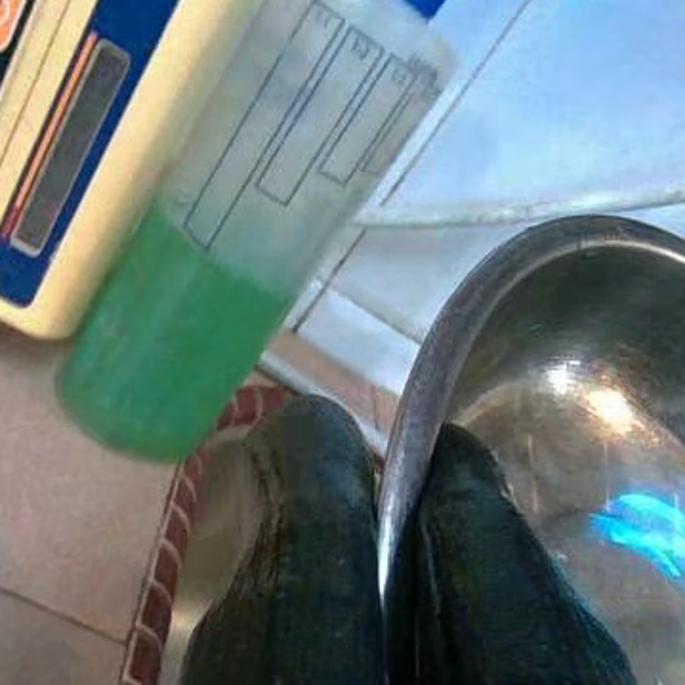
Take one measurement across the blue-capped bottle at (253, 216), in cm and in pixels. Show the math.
Real size ≈ 5.5 cm
Edges: (170, 168), (324, 257)
Size in pixels = √((324 − 170)² + (257 − 168)²) = 178 px
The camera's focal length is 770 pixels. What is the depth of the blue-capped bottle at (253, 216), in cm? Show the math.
Depth = focal length × real size / size in pixels = 770 × 5.5 / 178 = 23.8 cm
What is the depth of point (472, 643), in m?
0.06
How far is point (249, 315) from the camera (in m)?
0.25
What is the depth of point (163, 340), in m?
0.25
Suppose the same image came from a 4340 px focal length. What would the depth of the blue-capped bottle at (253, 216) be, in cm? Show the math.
Depth = focal length × real size / size in pixels = 4340 × 5.5 / 178 = 134.1 cm
